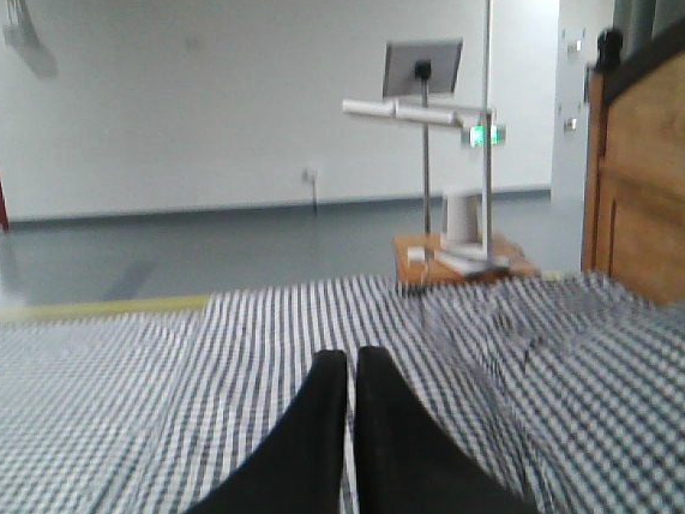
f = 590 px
What is the depth value of the spot at pixel x=539, y=395? Round it. Say it as you would aloud. -> ninety-two centimetres
i need the depth for the spot at pixel x=186, y=416
Round it. Say it as you would aloud. -> ninety-three centimetres
Now find how far the spot at pixel x=673, y=48 is from the spot at pixel x=637, y=220. Round it. Say it as you would aloud. -> thirty-seven centimetres
The spot at pixel x=673, y=48 — depth? Round it. Say it as you would aloud. -> one hundred thirteen centimetres
If you stretched a string from the spot at pixel x=186, y=356 straight to the spot at pixel x=274, y=308, how long would it be? Round it. Say it as you would aloud. -> twenty-three centimetres
For this image, determine the depth of the spot at pixel x=637, y=220. Round it. Say it as you would aloud. -> one hundred thirty-two centimetres
Please tell me the depth of the spot at pixel x=274, y=308 as seen from the camera. Round it. Say it as you would aloud. -> one hundred thirty-four centimetres
